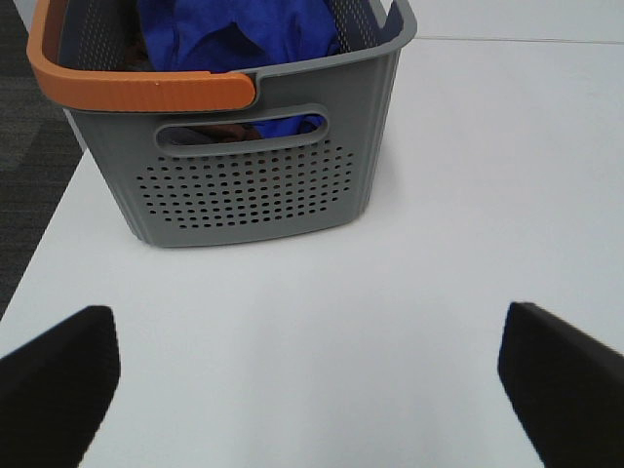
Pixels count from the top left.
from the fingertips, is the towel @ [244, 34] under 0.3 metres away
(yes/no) No
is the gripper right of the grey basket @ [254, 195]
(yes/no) Yes
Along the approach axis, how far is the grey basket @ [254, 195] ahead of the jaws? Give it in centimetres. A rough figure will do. 27
